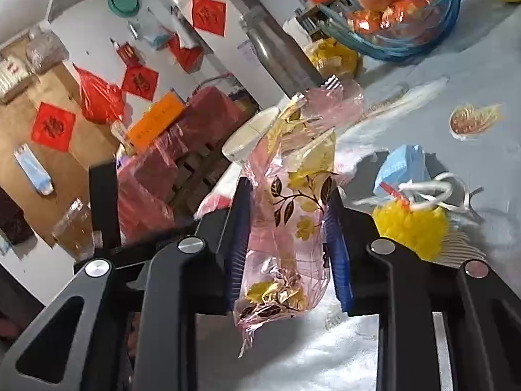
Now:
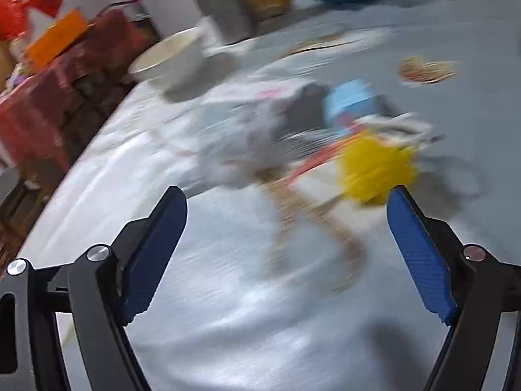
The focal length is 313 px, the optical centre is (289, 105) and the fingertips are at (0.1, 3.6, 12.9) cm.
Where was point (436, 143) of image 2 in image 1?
[474, 197]
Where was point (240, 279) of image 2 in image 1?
[303, 328]
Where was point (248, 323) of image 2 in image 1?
[305, 363]
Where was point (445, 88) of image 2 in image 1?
[491, 135]
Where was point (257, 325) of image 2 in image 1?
[311, 364]
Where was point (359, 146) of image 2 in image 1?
[386, 215]
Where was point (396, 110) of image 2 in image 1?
[440, 169]
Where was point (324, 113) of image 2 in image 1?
[375, 183]
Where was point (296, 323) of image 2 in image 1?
[341, 364]
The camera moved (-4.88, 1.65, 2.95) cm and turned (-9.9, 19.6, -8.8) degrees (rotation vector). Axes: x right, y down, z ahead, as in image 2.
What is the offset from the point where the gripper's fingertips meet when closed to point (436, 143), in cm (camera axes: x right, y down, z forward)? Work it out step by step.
Match in image 1: (474, 197)
Lens distortion: too large to triangulate
Depth by eye ≈ 20.1 cm
Right of the camera ≈ 10.4 cm
Down from the camera ≈ 2.7 cm
From the fingertips = (right, down, depth) - fingertips = (10.4, 2.7, 20.1) - (0.1, 3.6, 12.9) = (10.3, -0.9, 7.2) cm
Between the fingers? no
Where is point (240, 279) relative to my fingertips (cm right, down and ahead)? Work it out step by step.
Match in image 1: (303, 328)
Lens distortion: noticeable, but triangulation still works here
Without the rotation = (303, 328) rotated by (9.9, -19.6, 8.8) degrees = (168, 256)
Disparity in x = 168 - 240 = -72 px
Pixels from centre = 168 - 289 = -121 px
Depth = (focal length * move right - pixels from centre * move ahead) / disparity = (313 * (-4.88) - (-121) * 2.95) / (-72) = (-1527.44 - (-356.95)) / (-72) = -1170.49 / (-72) = 16.3 cm
Right of the camera ≈ -2.9 cm
Down from the camera ≈ 10.4 cm
From the fingertips = (right, down, depth) - fingertips = (-2.9, 10.4, 16.3) - (0.1, 3.6, 12.9) = (-3.0, 6.8, 3.4) cm
Between the fingers? no
